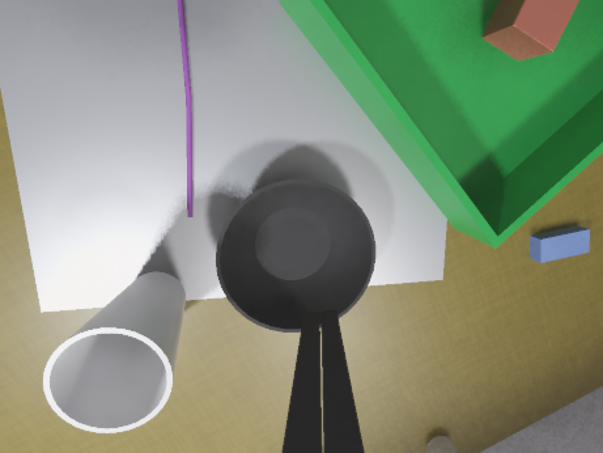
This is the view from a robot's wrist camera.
Moving straight along its axis, the tool tip reaches the level of the cup @ x=119, y=364 after seven centimetres.
Centering the tool tip on the block @ x=530, y=18 calls for a sideways translation of sixteen centimetres to the right.
The bin @ x=500, y=97 sits twenty-nine centimetres from the gripper's fingertips.
Measured at the fingertips, my distance to the bowl @ x=294, y=253 is twenty centimetres.
The camera is separated from the block @ x=530, y=18 by twenty-eight centimetres.
